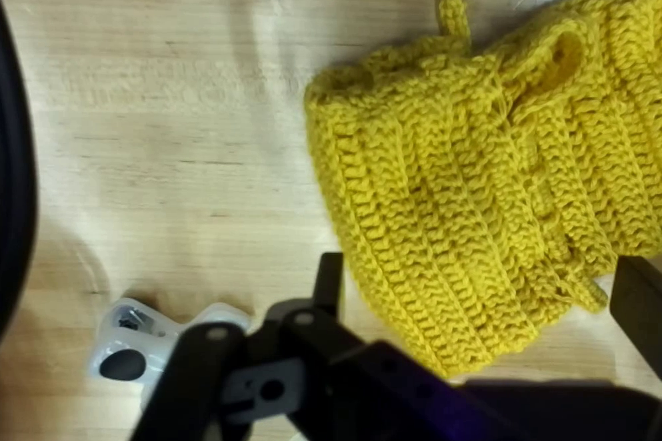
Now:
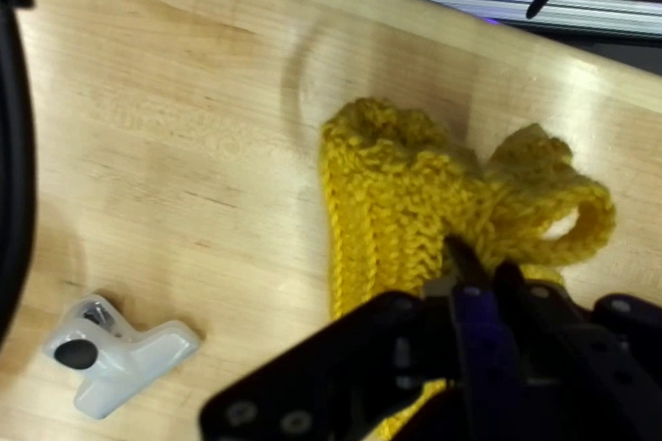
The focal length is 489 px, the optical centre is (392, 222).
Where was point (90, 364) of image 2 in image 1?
[142, 372]
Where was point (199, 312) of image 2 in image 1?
[240, 288]
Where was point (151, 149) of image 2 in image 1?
[127, 122]
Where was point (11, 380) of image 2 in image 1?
[73, 402]
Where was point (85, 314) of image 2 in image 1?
[120, 321]
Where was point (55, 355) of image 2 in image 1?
[102, 372]
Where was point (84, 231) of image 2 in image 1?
[88, 234]
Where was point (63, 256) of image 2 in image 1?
[77, 267]
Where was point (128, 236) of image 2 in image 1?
[136, 227]
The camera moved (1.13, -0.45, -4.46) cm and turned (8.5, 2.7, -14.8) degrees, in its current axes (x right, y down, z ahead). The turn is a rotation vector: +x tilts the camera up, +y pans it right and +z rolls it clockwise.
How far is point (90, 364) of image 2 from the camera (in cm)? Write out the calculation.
In image 1: (142, 372)
Lens distortion: small
Without the rotation = (142, 372) rotated by (-8.5, -2.7, 14.8) degrees = (57, 381)
Parallax in x = 57 - 90 = -33 px
Pixels from centre = 57 - 392 = -335 px
Depth = (focal length · move right - pixels from centre · move ahead) / parallax = (489 · 1.13 - (-335) · (-4.46)) / (-33) = (552.57 - 1494.1) / (-33) = -941.53 / (-33) = 28.5 cm
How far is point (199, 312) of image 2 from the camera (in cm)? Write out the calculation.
In image 1: (240, 288)
Lens distortion: small
Without the rotation = (240, 288) rotated by (-8.5, -2.7, 14.8) degrees = (188, 318)
Parallax in x = 188 - 199 = -11 px
Pixels from centre = 188 - 392 = -204 px
Depth = (focal length · move right - pixels from centre · move ahead) / parallax = (489 · 1.13 - (-204) · (-4.46)) / (-11) = (552.57 - 909.84) / (-11) = -357.27 / (-11) = 32.5 cm
